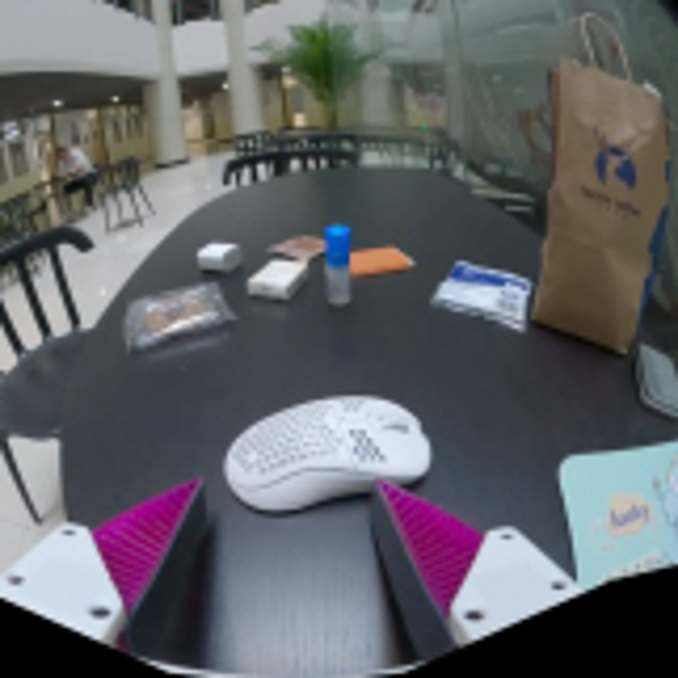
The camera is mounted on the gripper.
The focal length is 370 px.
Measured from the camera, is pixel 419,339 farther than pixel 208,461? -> Yes
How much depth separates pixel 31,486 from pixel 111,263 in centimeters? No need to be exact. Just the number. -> 170
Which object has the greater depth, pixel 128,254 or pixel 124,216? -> pixel 124,216
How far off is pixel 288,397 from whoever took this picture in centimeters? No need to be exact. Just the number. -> 27
